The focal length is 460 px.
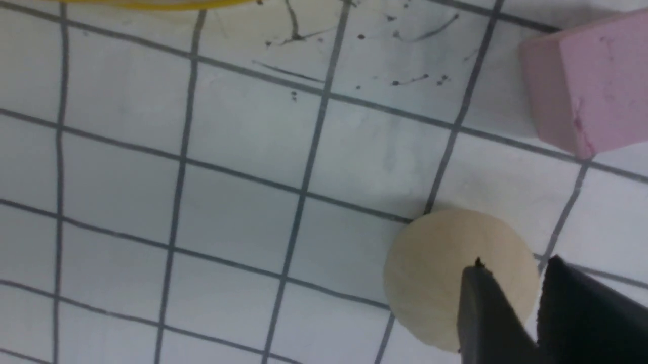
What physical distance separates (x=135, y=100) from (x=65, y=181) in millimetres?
49

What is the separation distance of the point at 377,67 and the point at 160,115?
0.277 ft

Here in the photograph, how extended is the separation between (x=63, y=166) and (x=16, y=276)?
0.063 m

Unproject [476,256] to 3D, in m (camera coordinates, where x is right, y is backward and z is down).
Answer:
(0.048, -0.154, 0.022)

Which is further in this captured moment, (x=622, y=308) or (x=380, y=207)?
(x=380, y=207)

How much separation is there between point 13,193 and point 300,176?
125 millimetres

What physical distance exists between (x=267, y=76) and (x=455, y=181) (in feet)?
0.262

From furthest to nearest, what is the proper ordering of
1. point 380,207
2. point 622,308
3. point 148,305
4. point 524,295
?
point 148,305 → point 380,207 → point 524,295 → point 622,308

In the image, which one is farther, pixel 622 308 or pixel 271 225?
pixel 271 225

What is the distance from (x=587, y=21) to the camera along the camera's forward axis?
0.151m

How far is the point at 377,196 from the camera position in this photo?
0.177 metres

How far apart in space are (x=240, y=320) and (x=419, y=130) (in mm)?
113

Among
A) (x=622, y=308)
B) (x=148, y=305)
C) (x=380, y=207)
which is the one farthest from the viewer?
(x=148, y=305)

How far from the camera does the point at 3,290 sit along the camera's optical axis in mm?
213

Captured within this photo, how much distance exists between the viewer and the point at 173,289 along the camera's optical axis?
0.202m

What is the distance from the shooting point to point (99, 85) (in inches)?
6.91

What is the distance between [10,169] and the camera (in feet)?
0.631

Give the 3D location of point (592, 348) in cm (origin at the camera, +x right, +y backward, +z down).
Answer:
(5.5, -9.9, 3.4)

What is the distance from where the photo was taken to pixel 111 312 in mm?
209

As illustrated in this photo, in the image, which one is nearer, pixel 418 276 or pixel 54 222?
pixel 418 276

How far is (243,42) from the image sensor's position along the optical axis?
0.538ft

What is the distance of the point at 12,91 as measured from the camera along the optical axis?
181mm

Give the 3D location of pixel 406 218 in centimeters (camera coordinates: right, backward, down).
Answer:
(2.8, -17.9, 1.1)
